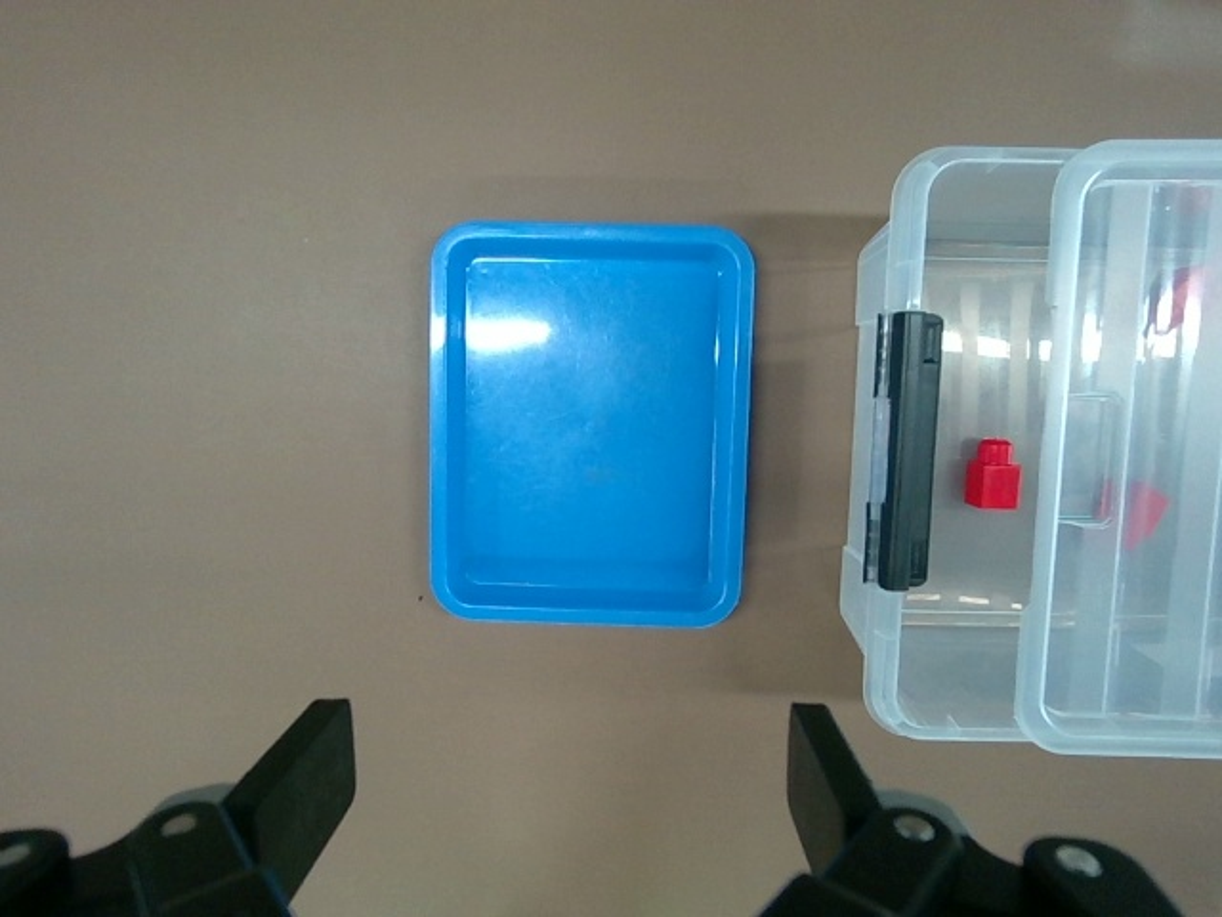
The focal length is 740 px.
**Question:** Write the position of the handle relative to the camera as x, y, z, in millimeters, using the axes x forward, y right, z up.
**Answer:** (471, 185, 11)

